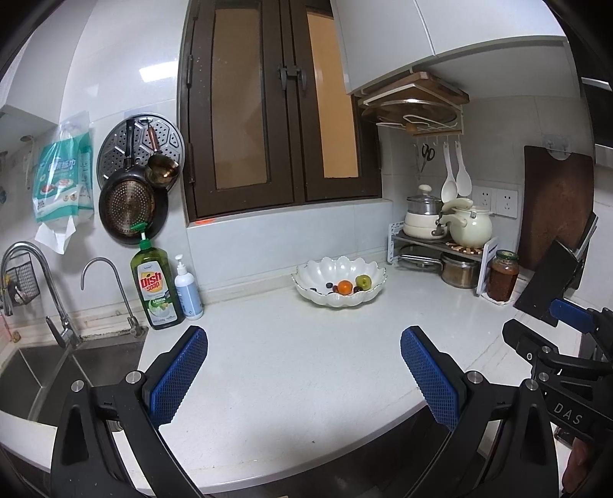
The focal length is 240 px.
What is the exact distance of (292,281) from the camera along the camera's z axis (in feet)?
2.612

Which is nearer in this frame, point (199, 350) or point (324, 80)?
point (199, 350)

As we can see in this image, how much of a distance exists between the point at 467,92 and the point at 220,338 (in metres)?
1.010

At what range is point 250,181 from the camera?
29.42 inches

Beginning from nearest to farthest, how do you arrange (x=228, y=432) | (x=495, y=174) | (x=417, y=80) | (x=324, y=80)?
1. (x=228, y=432)
2. (x=417, y=80)
3. (x=495, y=174)
4. (x=324, y=80)

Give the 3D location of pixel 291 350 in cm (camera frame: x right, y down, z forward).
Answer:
(-2.7, 19.5, 48.1)

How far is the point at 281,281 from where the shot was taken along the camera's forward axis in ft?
2.572

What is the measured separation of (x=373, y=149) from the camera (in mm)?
876

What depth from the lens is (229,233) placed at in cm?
68.6

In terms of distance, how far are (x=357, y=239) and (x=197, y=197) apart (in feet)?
1.936

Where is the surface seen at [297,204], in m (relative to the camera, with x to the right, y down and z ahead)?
(-0.024, -0.195, 0.820)

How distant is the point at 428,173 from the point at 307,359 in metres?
0.768

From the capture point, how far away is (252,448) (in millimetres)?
256

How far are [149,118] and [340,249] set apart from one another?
786mm

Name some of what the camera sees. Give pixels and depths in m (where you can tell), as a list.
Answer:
- orange fruit [345,286]: 0.682 m
- white scalloped bowl [320,270]: 0.802 m
- green dish soap bottle [155,286]: 0.524 m
- white pump bottle [188,288]: 0.578 m
- sink [43,367]

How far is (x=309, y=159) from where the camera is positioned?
2.582ft

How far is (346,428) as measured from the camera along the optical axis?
285 millimetres

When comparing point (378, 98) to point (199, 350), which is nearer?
point (199, 350)
